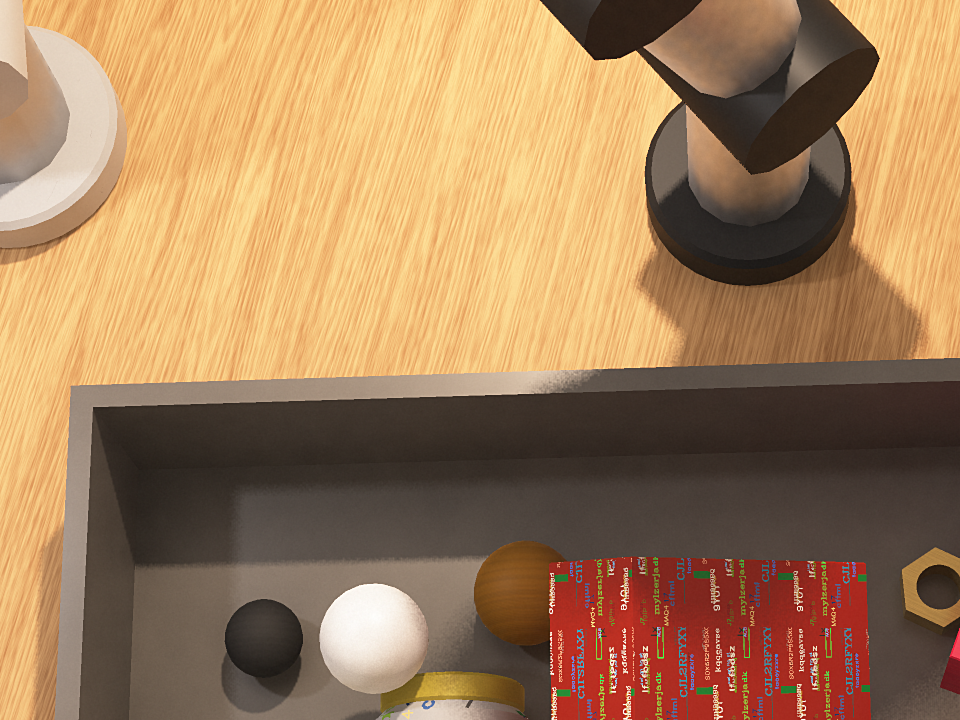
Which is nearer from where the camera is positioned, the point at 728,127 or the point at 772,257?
the point at 728,127

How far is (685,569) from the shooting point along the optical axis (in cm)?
125.4

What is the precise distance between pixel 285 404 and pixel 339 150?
226mm

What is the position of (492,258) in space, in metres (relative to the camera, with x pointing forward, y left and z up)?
(1.554, -0.007, 0.059)

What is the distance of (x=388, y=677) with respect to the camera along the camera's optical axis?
4.496ft

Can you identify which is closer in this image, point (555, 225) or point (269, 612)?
point (269, 612)

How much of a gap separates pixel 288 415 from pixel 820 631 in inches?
12.41

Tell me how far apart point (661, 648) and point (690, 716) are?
36mm

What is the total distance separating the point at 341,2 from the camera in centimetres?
161.6

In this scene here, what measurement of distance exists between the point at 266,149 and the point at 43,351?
178 millimetres

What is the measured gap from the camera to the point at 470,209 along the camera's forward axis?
61.63 inches

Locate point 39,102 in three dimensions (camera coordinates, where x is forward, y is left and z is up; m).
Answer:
(1.508, 0.248, 0.145)

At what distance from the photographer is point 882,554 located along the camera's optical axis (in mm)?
1474

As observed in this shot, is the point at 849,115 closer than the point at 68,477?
No

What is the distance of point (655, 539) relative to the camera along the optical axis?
1488 mm

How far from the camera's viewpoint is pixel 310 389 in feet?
4.627

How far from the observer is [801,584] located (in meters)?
1.298
